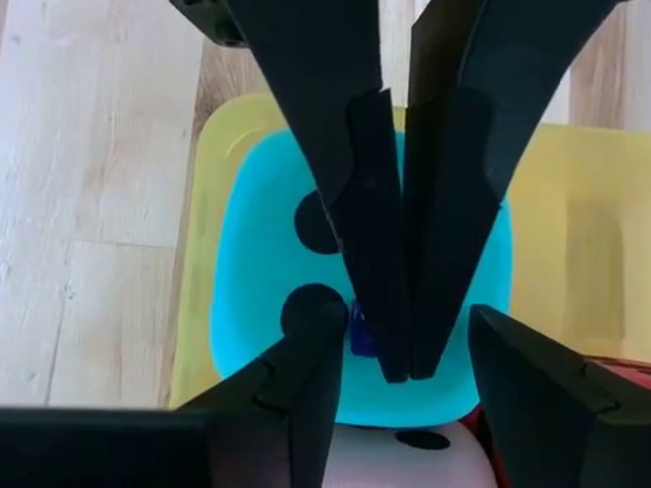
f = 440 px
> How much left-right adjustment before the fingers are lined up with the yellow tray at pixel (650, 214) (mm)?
right by 124 millimeters
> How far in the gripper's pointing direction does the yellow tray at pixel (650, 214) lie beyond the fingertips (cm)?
10.5 centimeters
